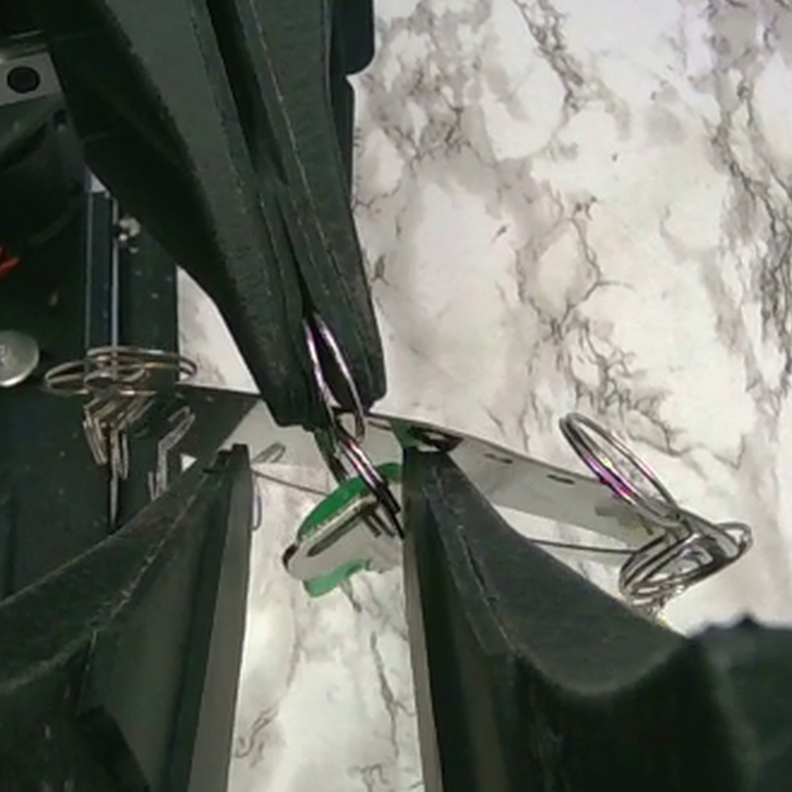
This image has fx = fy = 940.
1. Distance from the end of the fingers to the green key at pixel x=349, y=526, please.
Approximately 0.011 m
